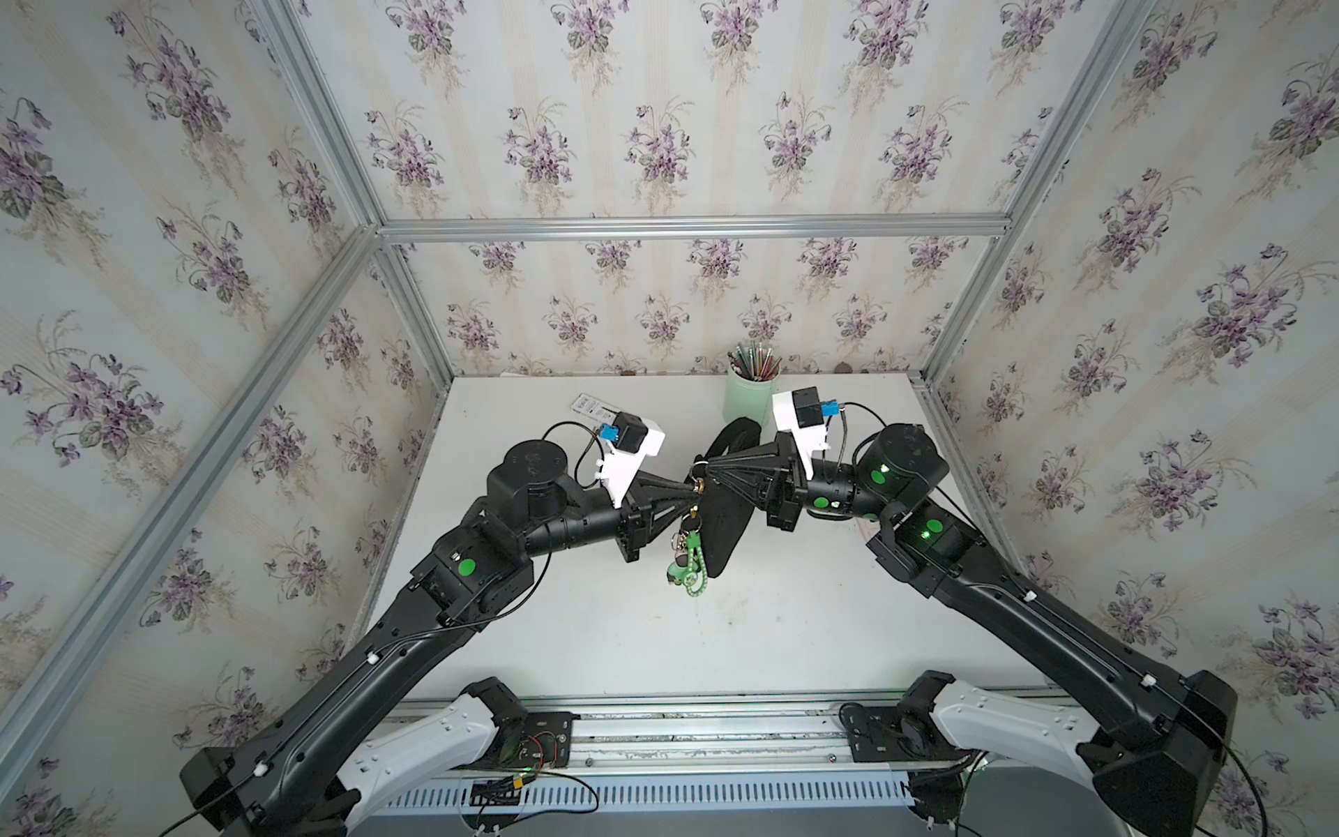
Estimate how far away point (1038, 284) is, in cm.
93.9
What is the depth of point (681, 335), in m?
1.19
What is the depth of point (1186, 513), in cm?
68.6
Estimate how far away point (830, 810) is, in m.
0.71
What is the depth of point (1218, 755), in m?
0.41
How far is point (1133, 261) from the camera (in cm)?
75.7
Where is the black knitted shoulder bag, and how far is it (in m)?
(722, 518), 0.557 m
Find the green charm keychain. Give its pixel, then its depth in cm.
(692, 577), 62.7 cm
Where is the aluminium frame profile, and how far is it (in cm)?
(869, 221), 96.4 cm
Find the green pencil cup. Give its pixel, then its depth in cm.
(741, 395), 105.5 cm
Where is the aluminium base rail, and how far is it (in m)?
(986, 699), 0.596 m
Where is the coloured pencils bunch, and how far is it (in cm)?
(757, 363), 107.3 cm
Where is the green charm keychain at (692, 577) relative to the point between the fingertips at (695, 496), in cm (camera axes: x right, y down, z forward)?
-0.2, 10.4, 3.6
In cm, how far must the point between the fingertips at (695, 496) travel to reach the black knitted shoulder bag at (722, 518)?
4.8
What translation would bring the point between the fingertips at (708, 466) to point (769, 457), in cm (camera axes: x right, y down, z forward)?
6.4, -1.2, -2.3
